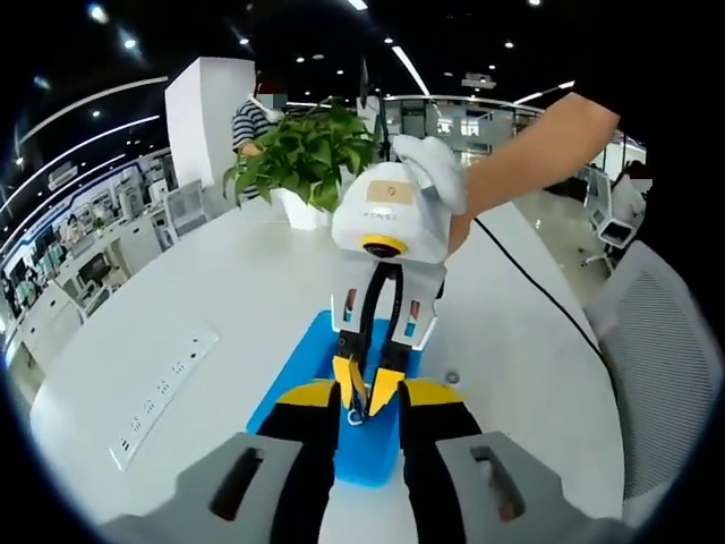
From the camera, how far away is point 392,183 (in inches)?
4.93

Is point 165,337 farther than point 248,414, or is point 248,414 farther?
point 165,337

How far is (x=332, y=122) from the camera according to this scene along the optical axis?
506mm

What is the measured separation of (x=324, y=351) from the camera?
27.1 centimetres

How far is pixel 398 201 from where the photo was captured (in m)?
0.120

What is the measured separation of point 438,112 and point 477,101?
1.058 m

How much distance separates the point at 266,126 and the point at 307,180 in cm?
93.8

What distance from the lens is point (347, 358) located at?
176 millimetres

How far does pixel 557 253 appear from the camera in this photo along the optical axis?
6.057 feet

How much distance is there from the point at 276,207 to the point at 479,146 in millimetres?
5837

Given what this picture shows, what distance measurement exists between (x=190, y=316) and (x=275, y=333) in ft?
0.656

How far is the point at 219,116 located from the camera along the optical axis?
209.5cm

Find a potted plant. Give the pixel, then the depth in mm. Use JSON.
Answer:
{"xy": [304, 152], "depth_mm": 443}

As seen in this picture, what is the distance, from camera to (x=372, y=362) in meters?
0.261

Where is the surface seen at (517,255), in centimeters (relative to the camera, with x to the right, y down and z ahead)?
(32.1, -3.7, 44.1)

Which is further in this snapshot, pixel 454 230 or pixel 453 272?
pixel 453 272

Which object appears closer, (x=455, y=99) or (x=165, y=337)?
(x=165, y=337)

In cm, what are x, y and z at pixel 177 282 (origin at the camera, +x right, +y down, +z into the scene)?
(-47.3, 2.5, 45.7)
